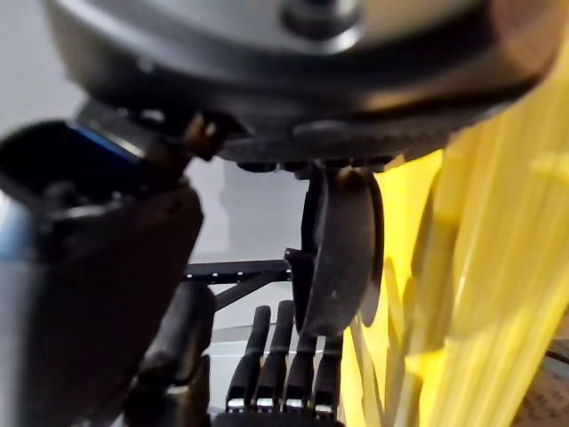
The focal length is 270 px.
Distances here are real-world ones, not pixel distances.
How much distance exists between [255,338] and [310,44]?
20.0 cm

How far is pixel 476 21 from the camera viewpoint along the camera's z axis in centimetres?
4.2

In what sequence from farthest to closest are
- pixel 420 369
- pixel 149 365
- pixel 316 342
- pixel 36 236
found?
pixel 316 342
pixel 420 369
pixel 149 365
pixel 36 236

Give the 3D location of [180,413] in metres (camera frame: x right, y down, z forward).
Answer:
(-0.039, 0.067, 0.095)

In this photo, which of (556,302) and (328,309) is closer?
(556,302)

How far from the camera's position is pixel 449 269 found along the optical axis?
0.356ft

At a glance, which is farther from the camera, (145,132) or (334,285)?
(334,285)

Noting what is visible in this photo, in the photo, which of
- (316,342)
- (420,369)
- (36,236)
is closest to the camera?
(36,236)

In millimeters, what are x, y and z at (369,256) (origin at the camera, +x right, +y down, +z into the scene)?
(38, 17, 130)

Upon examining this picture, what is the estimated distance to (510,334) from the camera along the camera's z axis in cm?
9.3

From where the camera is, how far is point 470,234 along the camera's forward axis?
9.2cm

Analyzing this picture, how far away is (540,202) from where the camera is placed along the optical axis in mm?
78

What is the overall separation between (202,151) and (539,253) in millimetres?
101

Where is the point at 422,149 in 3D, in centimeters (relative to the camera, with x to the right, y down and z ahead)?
(3.2, -1.8, 6.6)

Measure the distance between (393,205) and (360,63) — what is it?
11.1cm

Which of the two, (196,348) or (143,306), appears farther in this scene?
(196,348)

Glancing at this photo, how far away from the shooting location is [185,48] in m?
0.045

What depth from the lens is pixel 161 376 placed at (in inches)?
3.56

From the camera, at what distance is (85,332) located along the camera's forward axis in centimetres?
5.5

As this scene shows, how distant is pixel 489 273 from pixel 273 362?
14.7 centimetres

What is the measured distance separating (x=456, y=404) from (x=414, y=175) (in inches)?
3.87

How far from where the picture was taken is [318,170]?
122mm

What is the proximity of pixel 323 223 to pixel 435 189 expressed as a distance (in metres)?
0.048
